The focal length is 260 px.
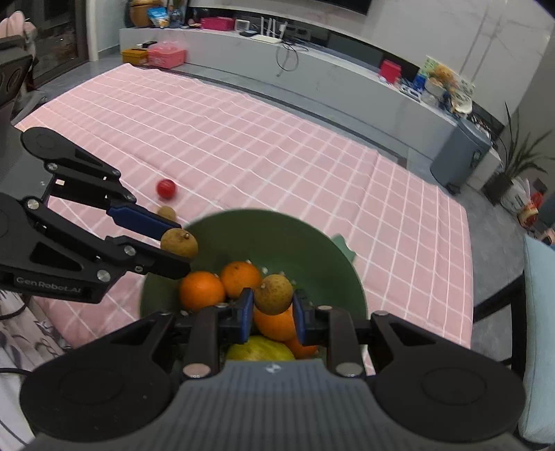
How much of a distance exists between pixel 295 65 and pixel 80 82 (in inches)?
70.54

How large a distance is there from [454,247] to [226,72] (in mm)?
1934

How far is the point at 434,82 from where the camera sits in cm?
120.8

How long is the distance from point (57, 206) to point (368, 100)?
64.85 inches

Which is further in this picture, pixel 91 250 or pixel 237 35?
pixel 237 35

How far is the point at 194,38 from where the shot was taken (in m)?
1.549

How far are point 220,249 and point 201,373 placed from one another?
22.4cm

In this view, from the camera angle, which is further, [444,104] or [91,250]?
[444,104]

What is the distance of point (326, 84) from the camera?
1.461 metres

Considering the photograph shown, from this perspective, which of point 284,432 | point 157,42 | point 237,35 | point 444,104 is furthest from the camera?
point 157,42

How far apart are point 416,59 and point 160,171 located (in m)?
1.757

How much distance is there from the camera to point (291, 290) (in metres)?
0.149

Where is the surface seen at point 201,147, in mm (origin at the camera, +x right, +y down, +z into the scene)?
(-134, -153, 435)

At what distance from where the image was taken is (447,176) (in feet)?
4.143

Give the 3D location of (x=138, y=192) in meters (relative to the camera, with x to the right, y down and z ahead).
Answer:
(-0.207, -0.061, 0.350)

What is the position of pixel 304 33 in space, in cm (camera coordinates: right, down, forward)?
(20.4, -141.9, 143.7)

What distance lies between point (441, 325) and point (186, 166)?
18.44 inches

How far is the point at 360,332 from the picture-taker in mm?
91

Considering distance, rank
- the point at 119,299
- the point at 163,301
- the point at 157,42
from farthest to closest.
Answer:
the point at 157,42 → the point at 119,299 → the point at 163,301

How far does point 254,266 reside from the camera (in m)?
0.278

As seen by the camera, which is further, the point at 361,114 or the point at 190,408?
the point at 361,114

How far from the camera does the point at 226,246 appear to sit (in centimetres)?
27.6

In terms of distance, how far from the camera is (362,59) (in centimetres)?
145.4
